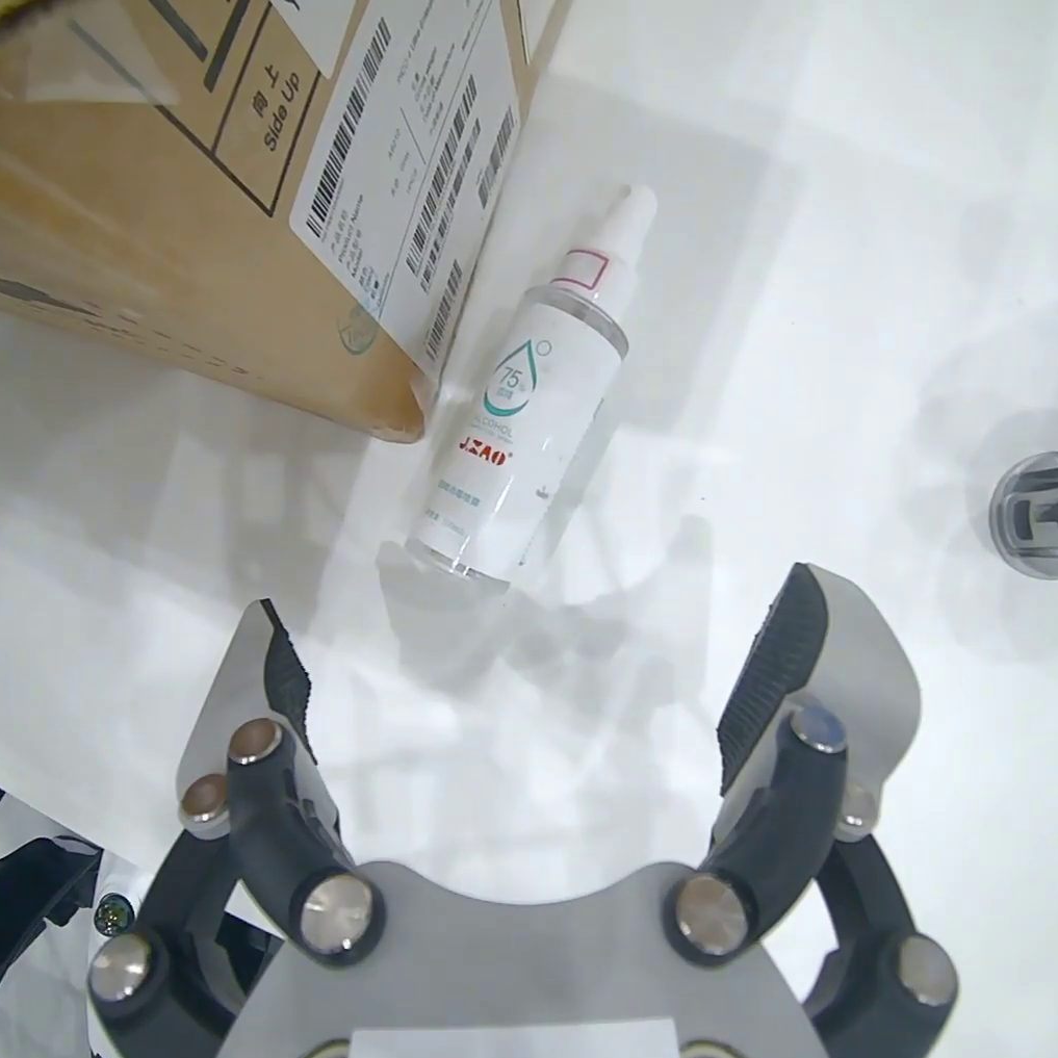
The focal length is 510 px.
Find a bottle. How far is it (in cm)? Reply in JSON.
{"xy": [513, 415], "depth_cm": 16.0}
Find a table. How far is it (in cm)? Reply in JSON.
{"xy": [832, 157], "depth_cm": 18.3}
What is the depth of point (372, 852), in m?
0.21
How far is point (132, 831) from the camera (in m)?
0.22
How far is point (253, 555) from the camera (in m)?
0.21
